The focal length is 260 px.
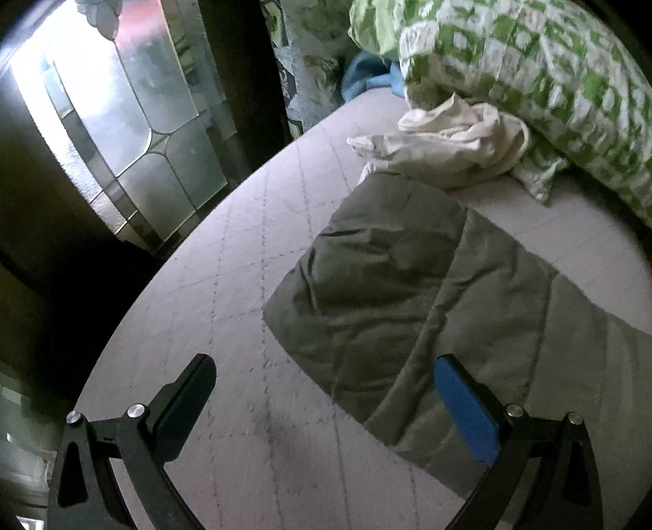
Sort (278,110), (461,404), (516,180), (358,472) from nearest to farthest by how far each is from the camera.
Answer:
1. (461,404)
2. (358,472)
3. (516,180)
4. (278,110)

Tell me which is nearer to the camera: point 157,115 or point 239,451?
point 239,451

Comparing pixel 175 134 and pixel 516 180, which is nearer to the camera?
pixel 516 180

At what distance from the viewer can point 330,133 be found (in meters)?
0.280

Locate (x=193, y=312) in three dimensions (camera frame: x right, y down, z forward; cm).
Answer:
(-9.9, 3.4, 17.2)

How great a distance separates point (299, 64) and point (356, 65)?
0.342ft

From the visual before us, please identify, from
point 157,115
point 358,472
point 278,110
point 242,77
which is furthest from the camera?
point 278,110

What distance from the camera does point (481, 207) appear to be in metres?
0.167

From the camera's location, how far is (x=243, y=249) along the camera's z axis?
0.198 meters

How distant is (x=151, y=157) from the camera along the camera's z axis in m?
0.366

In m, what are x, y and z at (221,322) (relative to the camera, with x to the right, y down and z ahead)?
(-0.072, 0.039, 0.165)

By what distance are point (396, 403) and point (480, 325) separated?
0.054 meters

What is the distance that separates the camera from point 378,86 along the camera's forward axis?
1.173 feet

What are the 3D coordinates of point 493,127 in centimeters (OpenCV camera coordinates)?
(13.6, -11.3, 15.3)

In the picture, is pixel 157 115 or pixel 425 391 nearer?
pixel 425 391

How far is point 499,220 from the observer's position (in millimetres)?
159

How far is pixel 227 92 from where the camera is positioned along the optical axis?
0.412 metres

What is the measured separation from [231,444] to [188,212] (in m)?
0.492

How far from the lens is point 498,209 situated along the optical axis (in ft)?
0.541

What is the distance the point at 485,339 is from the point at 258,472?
0.139 m

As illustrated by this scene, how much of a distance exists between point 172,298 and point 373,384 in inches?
6.51

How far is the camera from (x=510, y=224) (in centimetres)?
15.7

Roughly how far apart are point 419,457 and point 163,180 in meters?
0.545
